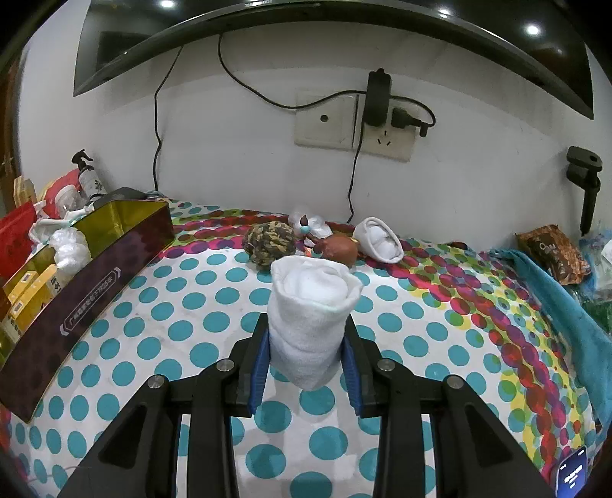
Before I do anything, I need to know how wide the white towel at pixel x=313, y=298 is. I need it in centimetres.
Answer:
3.4 cm
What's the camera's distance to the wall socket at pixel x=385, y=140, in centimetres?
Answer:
27.8 cm
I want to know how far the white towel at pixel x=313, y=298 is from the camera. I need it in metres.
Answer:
0.090 m
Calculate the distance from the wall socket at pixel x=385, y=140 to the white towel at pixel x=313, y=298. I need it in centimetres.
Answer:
28.0 cm
